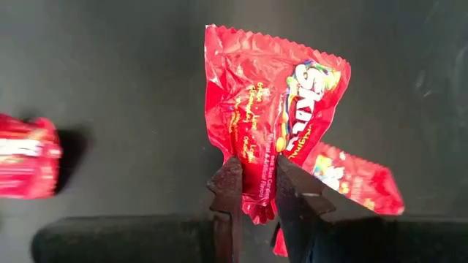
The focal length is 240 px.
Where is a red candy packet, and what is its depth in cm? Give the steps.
Pixel: (30, 148)
Endpoints: (30, 123), (30, 198)
Span in the image = 198 - 123 = 75 px
Physical span ≈ 5.0 cm
Distance = focal length × physical span / span in the image = 240 × 5.0 / 75 = 16.0 cm
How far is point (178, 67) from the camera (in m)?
0.179
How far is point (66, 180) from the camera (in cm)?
17.1
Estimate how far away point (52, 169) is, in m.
0.156
